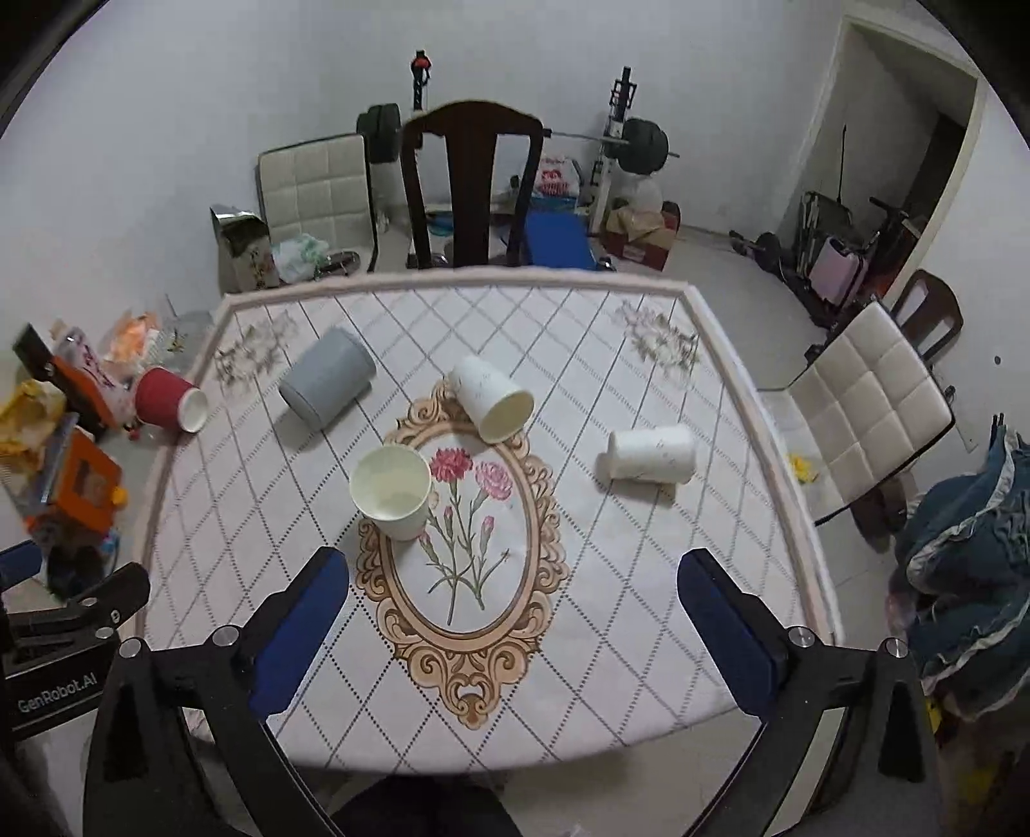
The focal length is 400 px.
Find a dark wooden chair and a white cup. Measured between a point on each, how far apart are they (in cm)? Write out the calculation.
Dark wooden chair: pixel (474, 187), depth ~ 102.8 cm
White cup: pixel (493, 398), depth ~ 41.3 cm
Offset across the image ~ 72.2 cm
Depth offset = 102.8 - 41.3 = 61.5 cm
Total distance = sqrt(offset across the image**2 + depth offset**2) = sqrt(72.2**2 + 61.5**2) = 94.8 cm
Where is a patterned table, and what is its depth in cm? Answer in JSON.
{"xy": [618, 612], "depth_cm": 36.4}
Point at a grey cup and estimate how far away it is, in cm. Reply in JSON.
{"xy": [327, 377], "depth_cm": 41.3}
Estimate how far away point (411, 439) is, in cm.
45.5
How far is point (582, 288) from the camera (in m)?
0.643
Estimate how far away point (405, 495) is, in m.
0.366
